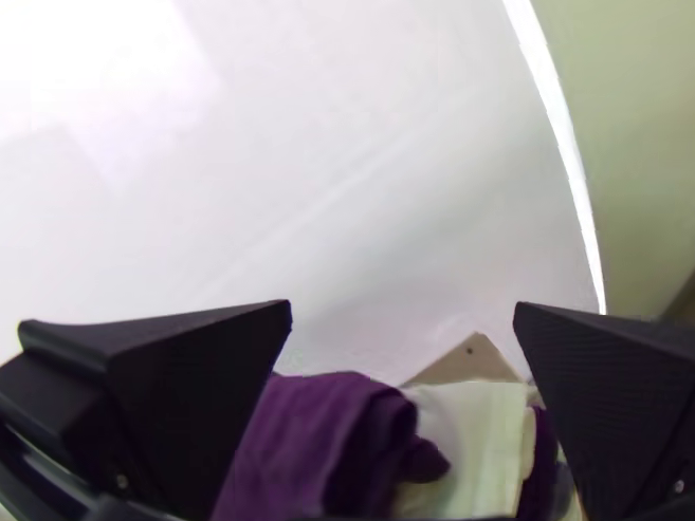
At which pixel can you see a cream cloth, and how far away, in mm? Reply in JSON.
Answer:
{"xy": [473, 430], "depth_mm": 193}

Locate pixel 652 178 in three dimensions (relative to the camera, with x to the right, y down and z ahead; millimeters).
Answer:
(505, -126, 438)

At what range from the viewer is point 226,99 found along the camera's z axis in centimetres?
30.4

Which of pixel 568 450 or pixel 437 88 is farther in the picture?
pixel 437 88

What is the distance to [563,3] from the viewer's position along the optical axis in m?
0.29

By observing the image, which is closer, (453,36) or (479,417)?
(479,417)

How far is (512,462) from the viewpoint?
0.546ft

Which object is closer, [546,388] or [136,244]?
[546,388]

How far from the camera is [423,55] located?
1.044 ft

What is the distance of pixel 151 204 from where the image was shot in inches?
13.13

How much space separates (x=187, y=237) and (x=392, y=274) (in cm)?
24.0

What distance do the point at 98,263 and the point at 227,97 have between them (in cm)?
23.8

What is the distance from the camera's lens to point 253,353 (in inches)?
3.53

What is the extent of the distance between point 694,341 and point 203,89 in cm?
36.5

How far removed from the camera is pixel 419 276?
44.6 cm

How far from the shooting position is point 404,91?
333 millimetres

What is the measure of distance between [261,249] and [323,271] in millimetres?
74

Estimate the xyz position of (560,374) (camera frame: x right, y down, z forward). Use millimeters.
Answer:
(50, 30, 75)

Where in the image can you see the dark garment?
(304,451)
